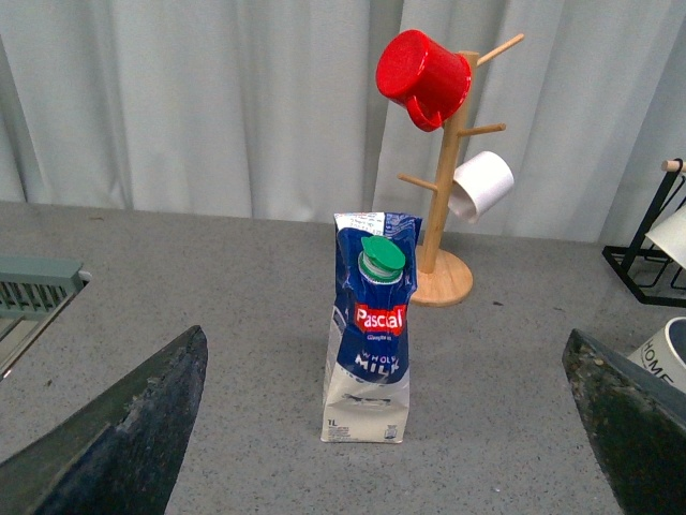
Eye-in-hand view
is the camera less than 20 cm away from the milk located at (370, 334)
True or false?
False
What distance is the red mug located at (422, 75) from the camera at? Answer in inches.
About 15.4 in
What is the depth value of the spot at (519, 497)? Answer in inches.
About 13.9 in
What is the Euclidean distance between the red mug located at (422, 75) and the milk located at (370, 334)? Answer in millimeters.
About 249 mm
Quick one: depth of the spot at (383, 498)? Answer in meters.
About 0.346 m
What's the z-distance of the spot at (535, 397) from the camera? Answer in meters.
About 0.442 m
